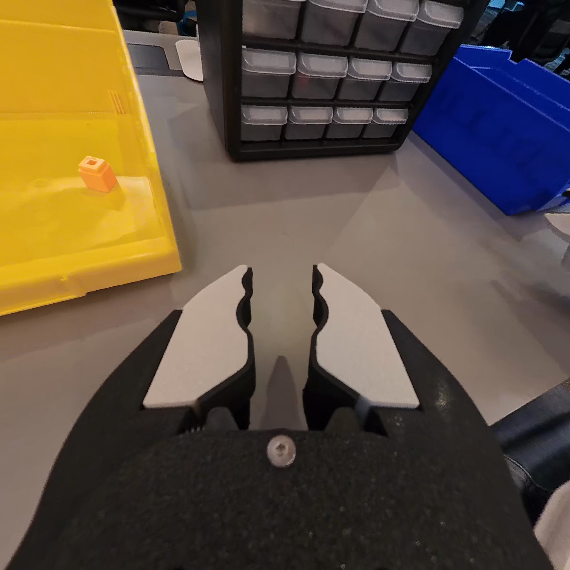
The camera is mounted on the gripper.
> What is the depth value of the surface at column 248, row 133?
Around 284 mm.
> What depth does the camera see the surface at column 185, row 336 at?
Around 81 mm.
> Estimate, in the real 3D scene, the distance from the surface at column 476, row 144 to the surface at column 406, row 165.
Around 92 mm.
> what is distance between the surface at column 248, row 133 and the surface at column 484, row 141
Around 323 mm.
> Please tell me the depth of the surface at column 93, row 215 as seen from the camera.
Around 223 mm.
